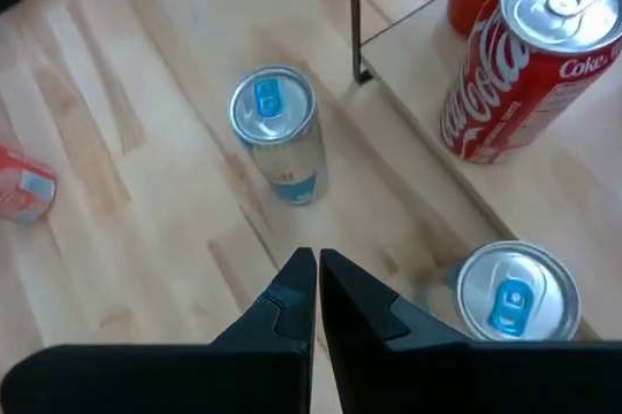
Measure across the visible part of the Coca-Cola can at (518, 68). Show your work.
True span ~ 5.8 cm
Edge pixels: (467, 48), (582, 93)
Span in pixels = sqrt((582 - 467)**2 + (93 - 48)**2) = 123 px
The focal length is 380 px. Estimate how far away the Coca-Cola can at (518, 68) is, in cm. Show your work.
Distance = focal length * true span / span in pixels = 380 * 5.8 / 123 = 17.9 cm
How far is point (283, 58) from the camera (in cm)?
38.2
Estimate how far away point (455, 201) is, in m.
0.315
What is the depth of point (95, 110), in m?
0.404
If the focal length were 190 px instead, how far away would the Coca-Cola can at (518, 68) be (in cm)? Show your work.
Distance = focal length * true span / span in pixels = 190 * 5.8 / 123 = 9.0 cm
